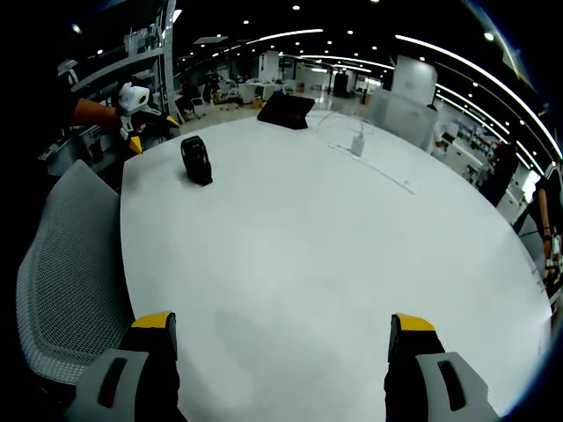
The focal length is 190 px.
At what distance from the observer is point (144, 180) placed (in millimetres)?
355

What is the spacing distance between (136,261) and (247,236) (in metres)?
0.175

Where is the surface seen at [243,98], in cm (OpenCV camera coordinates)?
(-96.4, -304.1, 370.3)

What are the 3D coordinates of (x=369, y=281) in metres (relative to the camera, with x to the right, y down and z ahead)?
(0.110, 0.073, 0.212)

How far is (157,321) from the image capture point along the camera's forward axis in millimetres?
79

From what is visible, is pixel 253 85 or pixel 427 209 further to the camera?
pixel 253 85

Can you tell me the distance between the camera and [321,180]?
36.6cm

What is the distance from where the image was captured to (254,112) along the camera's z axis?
3.381 metres

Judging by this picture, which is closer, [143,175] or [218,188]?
[218,188]

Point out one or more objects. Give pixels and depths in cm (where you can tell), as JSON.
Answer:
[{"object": "tape measure", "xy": [195, 158], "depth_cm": 31.9}, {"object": "grey mesh chair", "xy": [62, 273]}]

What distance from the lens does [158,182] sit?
0.347 m

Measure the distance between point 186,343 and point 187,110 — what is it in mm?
4689

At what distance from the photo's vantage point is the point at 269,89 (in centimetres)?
364.0

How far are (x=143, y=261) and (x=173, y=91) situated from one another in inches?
44.04

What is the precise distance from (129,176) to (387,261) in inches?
24.48

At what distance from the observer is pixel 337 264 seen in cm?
23.0

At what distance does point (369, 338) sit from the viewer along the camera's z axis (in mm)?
160

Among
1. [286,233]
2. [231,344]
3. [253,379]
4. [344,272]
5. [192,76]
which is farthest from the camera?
[192,76]
